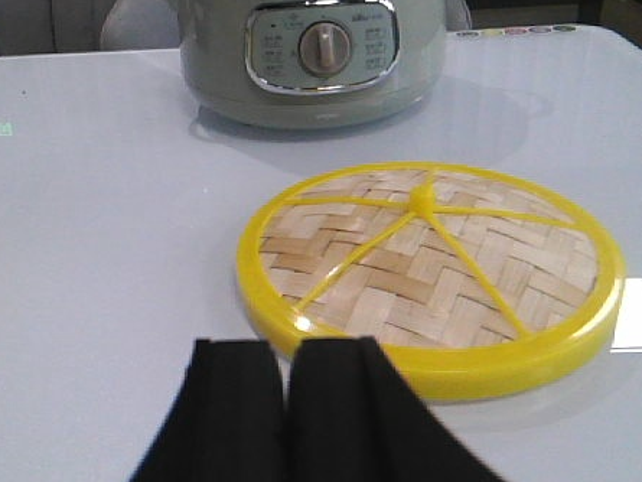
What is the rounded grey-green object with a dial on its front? It looks like an electric cooker.
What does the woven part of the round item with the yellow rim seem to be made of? It seems to be made of bamboo strips.
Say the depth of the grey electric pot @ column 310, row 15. 531 mm.
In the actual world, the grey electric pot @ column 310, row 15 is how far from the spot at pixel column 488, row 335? 294 mm.
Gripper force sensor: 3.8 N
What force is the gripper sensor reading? 3.8 N
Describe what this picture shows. A round woven lid with a yellow rim lies on a white table in front of a grey-green electric cooker, with dark gripper fingers at the bottom edge.
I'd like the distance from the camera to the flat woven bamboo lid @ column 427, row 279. 375 mm.
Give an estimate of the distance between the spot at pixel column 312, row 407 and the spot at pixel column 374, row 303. 270 mm.
